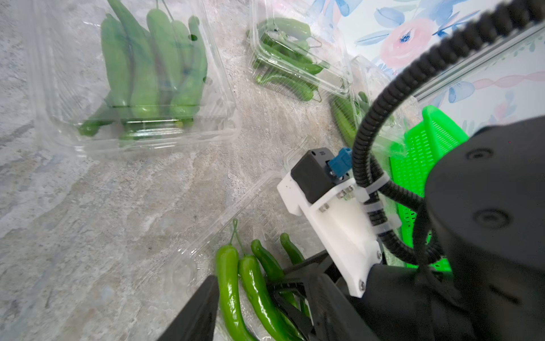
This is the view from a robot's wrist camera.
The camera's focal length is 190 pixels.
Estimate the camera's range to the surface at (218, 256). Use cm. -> 17.3
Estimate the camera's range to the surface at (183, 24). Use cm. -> 18.6
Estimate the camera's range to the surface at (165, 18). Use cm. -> 18.0
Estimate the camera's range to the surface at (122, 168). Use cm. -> 17.2
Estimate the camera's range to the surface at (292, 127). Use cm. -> 29.8
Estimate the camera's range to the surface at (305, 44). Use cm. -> 30.1
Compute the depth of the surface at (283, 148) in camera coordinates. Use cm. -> 27.5
